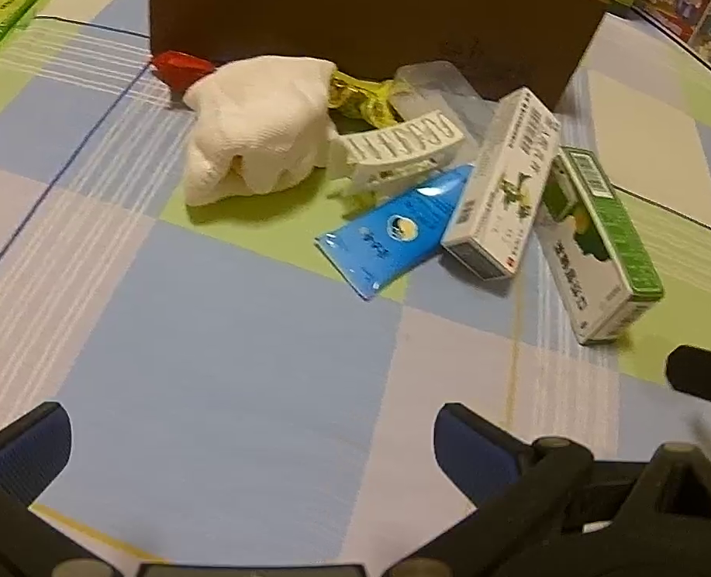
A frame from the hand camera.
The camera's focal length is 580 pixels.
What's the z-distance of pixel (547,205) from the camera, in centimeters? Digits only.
36.5
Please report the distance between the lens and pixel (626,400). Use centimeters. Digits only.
32.4
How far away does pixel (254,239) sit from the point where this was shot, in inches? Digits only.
12.7
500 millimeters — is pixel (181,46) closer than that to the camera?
Yes.
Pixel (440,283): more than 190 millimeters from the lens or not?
Yes.
